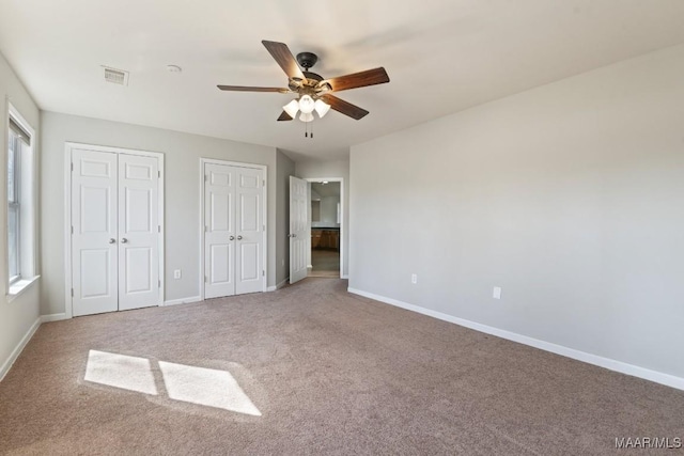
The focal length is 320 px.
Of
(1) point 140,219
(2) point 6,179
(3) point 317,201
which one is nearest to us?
(2) point 6,179

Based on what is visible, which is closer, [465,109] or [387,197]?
[465,109]

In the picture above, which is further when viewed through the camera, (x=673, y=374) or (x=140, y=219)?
(x=140, y=219)

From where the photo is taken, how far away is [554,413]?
1972 millimetres

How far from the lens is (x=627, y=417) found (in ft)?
6.38

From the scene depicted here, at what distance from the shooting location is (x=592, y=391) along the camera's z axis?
7.30 feet

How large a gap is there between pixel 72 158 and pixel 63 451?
11.1 ft

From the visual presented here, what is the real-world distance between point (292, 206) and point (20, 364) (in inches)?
158

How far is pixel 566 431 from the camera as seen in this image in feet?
5.93

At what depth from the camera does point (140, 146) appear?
416cm

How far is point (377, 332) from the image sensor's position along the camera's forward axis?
3.37 m

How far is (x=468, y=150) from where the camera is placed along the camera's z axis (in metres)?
3.55

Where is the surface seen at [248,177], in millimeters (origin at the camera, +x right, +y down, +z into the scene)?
(-1494, -803, 5035)

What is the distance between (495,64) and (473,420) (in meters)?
2.58

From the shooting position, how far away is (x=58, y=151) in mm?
3684

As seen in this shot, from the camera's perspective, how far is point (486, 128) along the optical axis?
3365mm

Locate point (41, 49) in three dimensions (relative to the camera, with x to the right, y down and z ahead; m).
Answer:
(-2.22, -1.32, 2.33)

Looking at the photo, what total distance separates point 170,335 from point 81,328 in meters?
1.09

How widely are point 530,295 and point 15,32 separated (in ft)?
14.9

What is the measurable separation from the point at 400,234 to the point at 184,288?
10.4ft

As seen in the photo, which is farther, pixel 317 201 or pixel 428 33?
pixel 317 201

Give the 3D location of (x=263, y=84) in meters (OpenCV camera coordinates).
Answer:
(-0.71, -1.29, 2.85)

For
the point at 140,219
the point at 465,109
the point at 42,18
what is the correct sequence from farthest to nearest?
the point at 140,219 → the point at 465,109 → the point at 42,18
